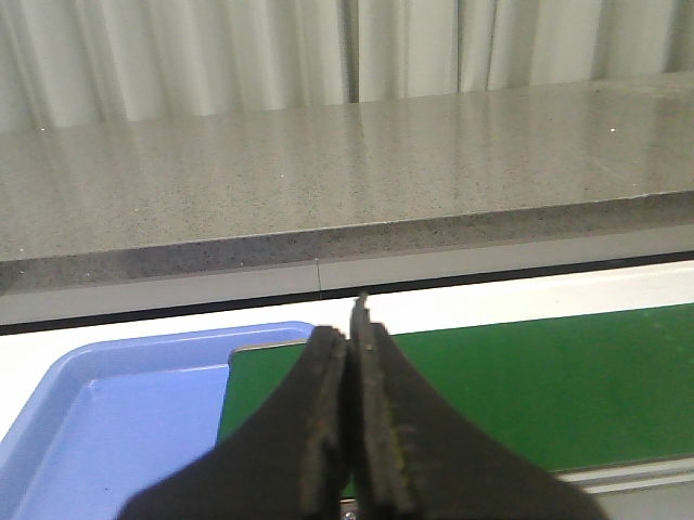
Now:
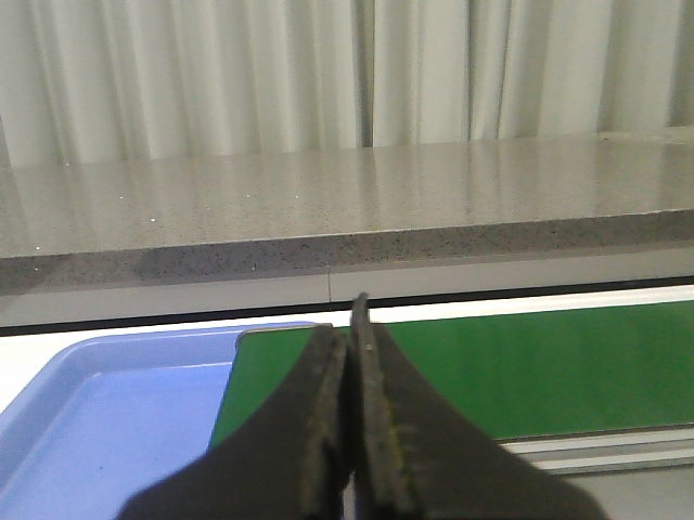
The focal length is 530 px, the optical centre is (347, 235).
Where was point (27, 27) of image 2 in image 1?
out of view
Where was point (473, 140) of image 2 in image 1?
[463, 92]
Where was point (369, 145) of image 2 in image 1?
[355, 100]
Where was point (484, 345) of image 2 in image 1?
[470, 362]
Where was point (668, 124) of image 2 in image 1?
[664, 69]
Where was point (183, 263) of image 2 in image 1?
[171, 262]
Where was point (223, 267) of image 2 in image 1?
[212, 263]
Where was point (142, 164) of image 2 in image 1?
[121, 128]
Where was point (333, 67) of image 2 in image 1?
[315, 18]
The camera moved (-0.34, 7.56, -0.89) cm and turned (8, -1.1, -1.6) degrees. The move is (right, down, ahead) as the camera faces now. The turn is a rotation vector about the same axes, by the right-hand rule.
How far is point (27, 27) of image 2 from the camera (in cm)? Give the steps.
In image 1: out of view, so can't triangulate
Depth by eye: about 109.5 cm
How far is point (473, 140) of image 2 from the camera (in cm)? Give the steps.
In image 1: (463, 92)
Lens distortion: small
With the camera's turn undone = (463, 92) rotated by (-8, 1.1, 1.6) degrees = (473, 172)
Parallax in y = 172 - 140 = 32 px
Pixels from centre = 172 - 235 = -63 px
Depth = (focal length * move down - pixels from centre * move ahead) / parallax = (530 * 7.56 - (-63) * (-0.89)) / 32 = (4006.8 - 56.07) / 32 = 3950.73 / 32 = 123.5 cm
